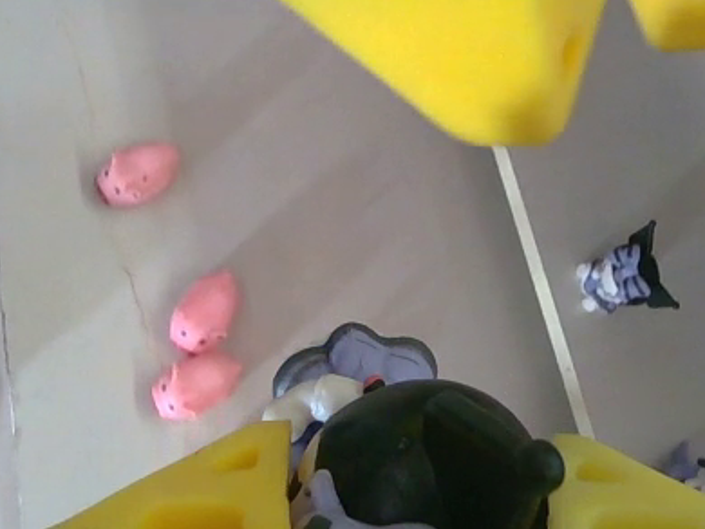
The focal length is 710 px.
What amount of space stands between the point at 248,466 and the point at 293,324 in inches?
14.23

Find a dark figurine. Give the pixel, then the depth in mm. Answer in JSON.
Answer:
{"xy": [429, 508], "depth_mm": 76}

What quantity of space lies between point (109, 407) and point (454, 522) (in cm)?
36.3

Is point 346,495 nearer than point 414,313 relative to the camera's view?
Yes

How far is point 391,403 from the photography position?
0.278ft

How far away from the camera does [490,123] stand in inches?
3.28

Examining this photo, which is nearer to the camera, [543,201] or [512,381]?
[543,201]

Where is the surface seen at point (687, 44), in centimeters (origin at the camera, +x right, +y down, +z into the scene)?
(7.2, -4.7, 14.4)

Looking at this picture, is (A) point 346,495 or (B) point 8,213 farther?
(B) point 8,213

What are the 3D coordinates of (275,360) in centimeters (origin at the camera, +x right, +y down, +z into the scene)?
(-4.5, 5.7, 43.7)

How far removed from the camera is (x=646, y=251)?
1.294ft

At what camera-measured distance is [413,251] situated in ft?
1.567

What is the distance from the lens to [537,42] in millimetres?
68

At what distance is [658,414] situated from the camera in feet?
1.423

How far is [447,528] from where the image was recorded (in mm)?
76

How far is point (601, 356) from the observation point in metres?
0.429

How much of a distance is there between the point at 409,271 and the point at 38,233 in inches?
8.77

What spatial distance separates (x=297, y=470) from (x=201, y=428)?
34.9 cm
